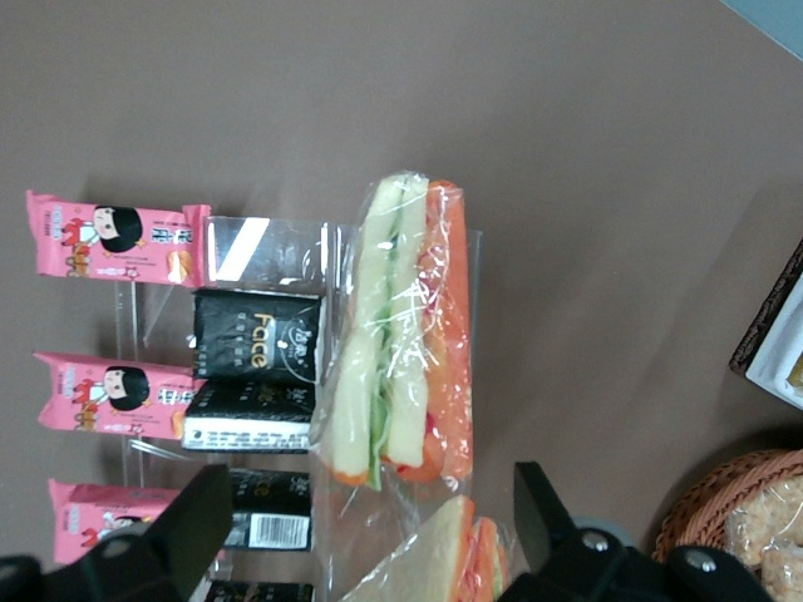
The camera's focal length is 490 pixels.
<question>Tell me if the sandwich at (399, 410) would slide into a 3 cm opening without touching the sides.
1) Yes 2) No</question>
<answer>2</answer>
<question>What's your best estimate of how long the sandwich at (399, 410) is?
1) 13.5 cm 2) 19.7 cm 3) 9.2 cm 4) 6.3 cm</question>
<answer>1</answer>
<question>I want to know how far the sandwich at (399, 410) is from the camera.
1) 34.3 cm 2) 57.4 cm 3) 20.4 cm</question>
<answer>3</answer>
